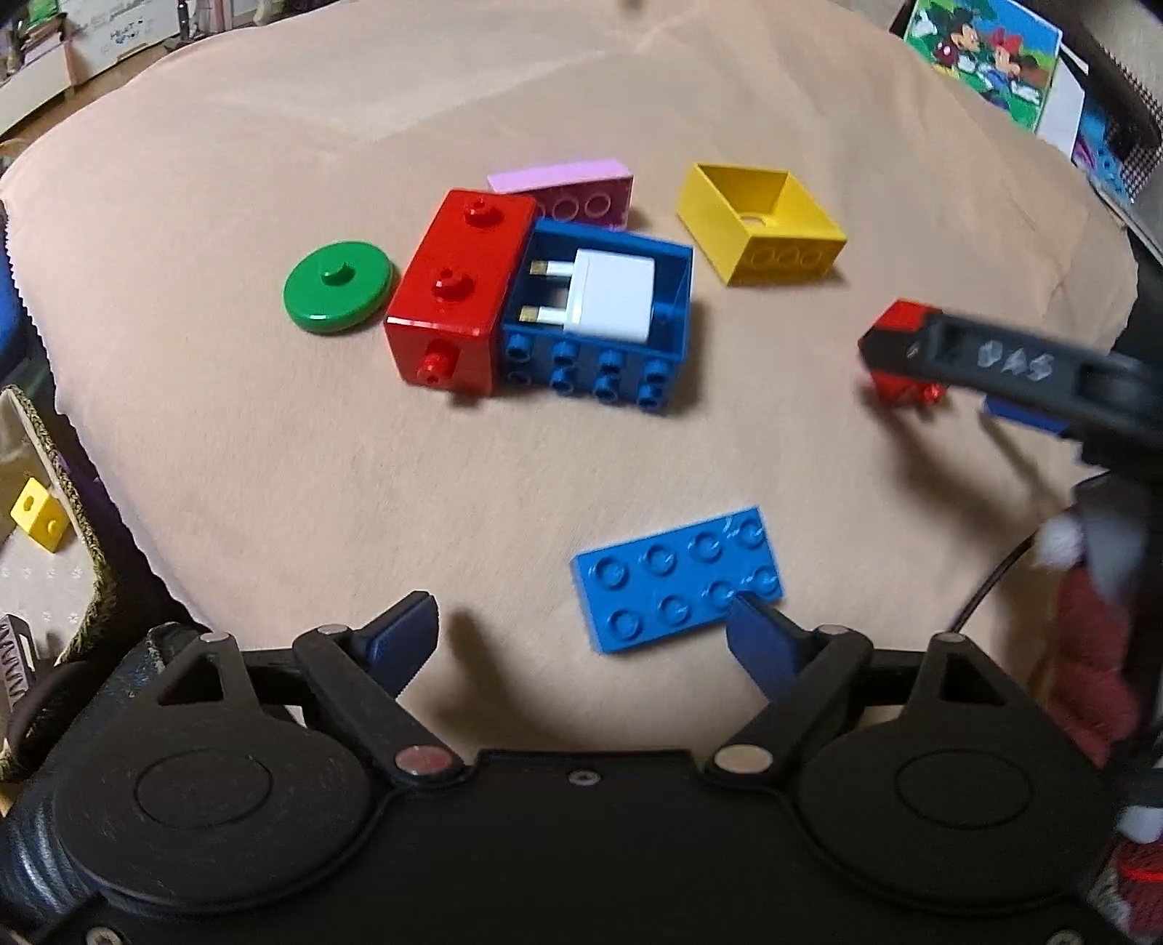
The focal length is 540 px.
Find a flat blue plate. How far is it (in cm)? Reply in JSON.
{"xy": [675, 573], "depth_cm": 17.2}
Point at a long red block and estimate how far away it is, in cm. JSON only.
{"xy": [455, 290], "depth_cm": 16.4}
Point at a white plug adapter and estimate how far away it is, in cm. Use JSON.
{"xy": [610, 294], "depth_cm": 17.7}
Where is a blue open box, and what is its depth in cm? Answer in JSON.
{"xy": [584, 361], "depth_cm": 18.2}
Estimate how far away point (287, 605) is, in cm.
15.9
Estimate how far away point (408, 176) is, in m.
0.25
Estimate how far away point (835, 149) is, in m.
0.35
